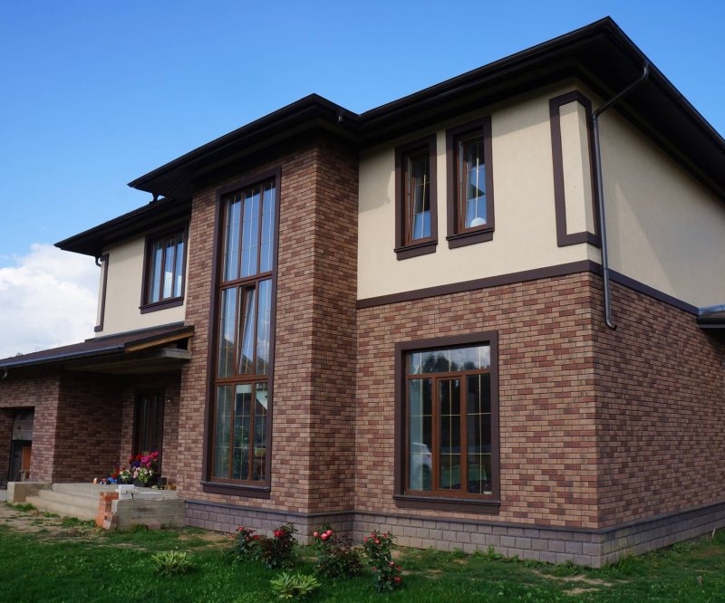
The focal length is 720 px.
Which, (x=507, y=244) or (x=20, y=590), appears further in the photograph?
(x=507, y=244)

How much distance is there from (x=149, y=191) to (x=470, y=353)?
7.30 m

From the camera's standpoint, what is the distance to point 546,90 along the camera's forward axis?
30.4 ft

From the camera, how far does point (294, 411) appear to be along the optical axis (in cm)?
1012

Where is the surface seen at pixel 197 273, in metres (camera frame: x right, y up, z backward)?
(-2.84, 0.47, -12.28)

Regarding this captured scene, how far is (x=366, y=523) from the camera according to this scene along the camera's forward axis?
10055mm

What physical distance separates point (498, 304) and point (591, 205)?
1.67m

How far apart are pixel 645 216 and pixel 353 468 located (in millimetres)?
5563

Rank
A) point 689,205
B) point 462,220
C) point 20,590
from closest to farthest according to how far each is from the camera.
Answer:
point 20,590, point 462,220, point 689,205

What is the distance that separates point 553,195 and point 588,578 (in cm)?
447

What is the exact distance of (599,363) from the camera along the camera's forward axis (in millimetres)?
8391

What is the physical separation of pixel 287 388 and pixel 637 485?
190 inches

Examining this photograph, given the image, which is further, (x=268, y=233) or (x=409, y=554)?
(x=268, y=233)

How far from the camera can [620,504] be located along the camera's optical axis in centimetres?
847

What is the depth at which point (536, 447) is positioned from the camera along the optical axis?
8.54 meters

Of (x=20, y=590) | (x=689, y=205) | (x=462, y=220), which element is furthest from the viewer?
(x=689, y=205)

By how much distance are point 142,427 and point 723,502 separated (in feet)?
36.1

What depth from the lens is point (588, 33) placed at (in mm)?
8266

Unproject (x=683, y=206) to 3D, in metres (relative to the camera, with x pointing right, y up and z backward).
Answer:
(5.26, 1.55, -11.71)

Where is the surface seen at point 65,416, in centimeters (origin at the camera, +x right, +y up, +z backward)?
(-614, -237, -1480)

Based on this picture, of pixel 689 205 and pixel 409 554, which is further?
pixel 689 205

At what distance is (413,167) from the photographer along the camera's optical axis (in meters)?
10.8

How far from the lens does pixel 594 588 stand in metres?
7.07
